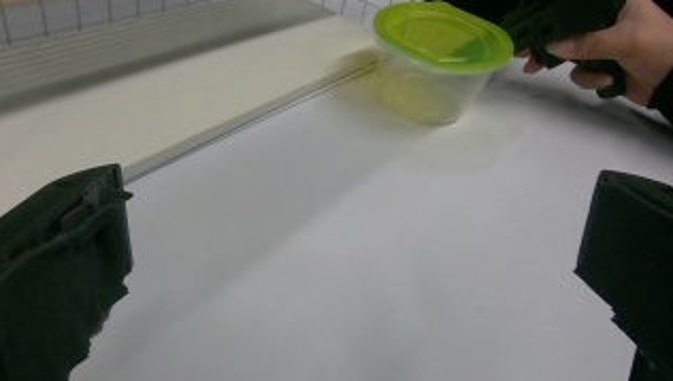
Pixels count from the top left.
What is the distance between the camera and the spot at (639, 307)? Report lengths in inches.
=> 3.1 in
The spot at (258, 7) is how far from the camera? Report lengths in inches.
=> 17.1 in
How far does the camera sit from the spot at (194, 190)? Report lengths in inches.
=> 10.2 in
Now find how far the spot at (639, 307) is from the spot at (194, 190). Report lengths in inches.
=> 8.7 in
Between the spot at (30, 9) and the spot at (659, 128), which is further from where the shot was taken?
=> the spot at (659, 128)
nearer the camera? the spot at (601, 230) or the spot at (160, 164)
=> the spot at (601, 230)
The spot at (601, 230) and the spot at (258, 7): distance? Report lengths in inches.
=> 16.2 in
